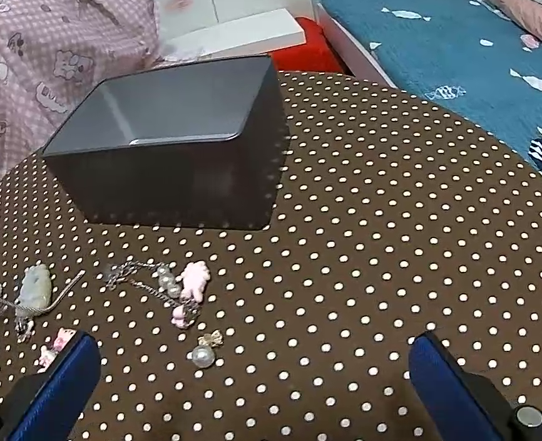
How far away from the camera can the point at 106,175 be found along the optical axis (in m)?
0.22

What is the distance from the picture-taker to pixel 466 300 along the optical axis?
17.5cm

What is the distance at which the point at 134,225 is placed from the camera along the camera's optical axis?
0.26m

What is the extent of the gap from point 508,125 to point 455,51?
13.08 inches

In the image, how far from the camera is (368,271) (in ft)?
0.65

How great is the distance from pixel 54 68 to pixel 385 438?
96.0 cm

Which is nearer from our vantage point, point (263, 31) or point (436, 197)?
point (436, 197)

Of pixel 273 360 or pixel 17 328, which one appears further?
pixel 17 328

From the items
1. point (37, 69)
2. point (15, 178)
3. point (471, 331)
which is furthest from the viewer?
point (37, 69)

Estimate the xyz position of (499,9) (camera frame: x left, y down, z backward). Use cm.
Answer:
(-79.1, -72.3, -101.2)

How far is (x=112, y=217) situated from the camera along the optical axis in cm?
25.4

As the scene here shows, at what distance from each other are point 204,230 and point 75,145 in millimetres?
112

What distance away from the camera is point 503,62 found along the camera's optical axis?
0.81 metres

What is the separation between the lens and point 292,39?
1169 millimetres

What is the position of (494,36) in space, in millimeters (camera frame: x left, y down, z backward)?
(-665, -543, -911)

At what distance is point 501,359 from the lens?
0.15 meters

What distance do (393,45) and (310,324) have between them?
96.1cm

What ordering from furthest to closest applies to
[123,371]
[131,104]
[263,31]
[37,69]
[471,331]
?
1. [263,31]
2. [37,69]
3. [131,104]
4. [123,371]
5. [471,331]

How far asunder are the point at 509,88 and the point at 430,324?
82.6 centimetres

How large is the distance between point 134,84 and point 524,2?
1.23 metres

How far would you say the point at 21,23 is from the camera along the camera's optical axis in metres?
0.65

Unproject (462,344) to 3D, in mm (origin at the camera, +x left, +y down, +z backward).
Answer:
(-92, 58, -161)

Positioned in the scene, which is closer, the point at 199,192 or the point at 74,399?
the point at 74,399
